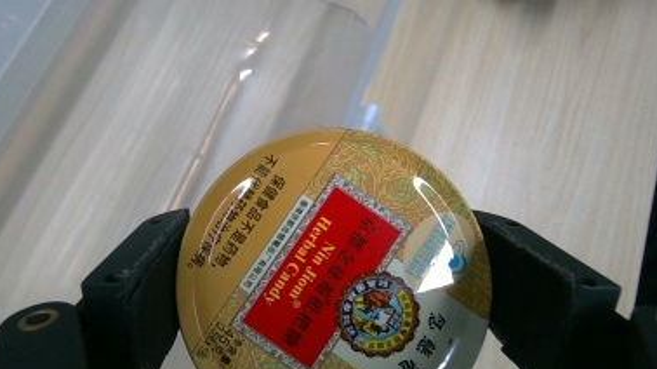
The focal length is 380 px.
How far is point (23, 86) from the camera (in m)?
0.254
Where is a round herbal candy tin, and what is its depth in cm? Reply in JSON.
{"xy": [332, 291], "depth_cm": 7.8}
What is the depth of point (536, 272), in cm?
7.4
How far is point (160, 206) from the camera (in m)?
0.239
